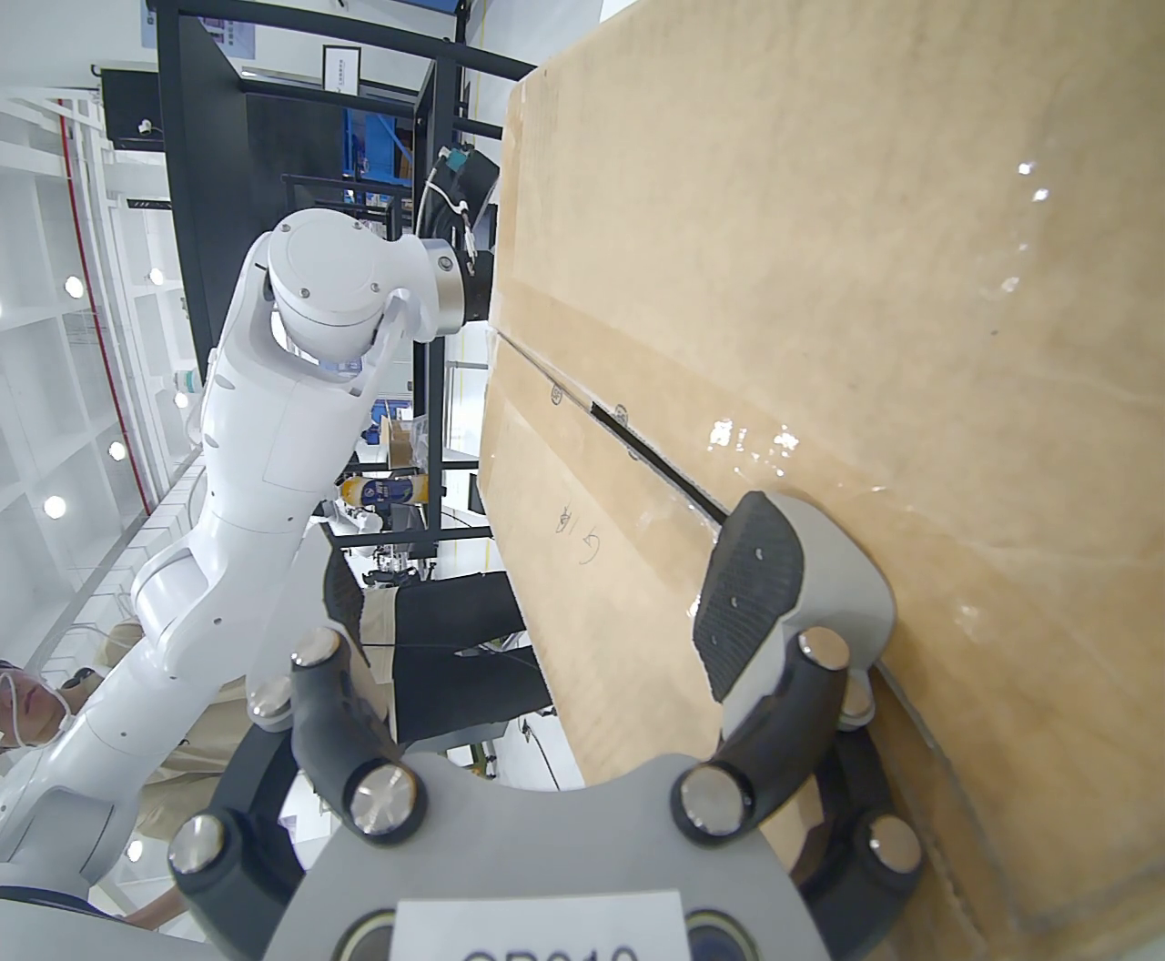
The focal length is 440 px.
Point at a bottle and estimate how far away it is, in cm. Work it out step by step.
Location: (361, 491)
Endpoints: (340, 493), (427, 490)
Size in pixels = sqrt((427 - 340)^2 + (493 - 490)^2) = 87 px
True size ≈ 15.9 cm
Depth = focal length * true size / size in pixels = 440 * 15.9 / 87 = 80.4 cm
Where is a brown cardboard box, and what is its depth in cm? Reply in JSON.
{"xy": [899, 308], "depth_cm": 7.2}
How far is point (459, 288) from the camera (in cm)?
34.3
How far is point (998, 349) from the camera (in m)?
0.06
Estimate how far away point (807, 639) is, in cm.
7.0
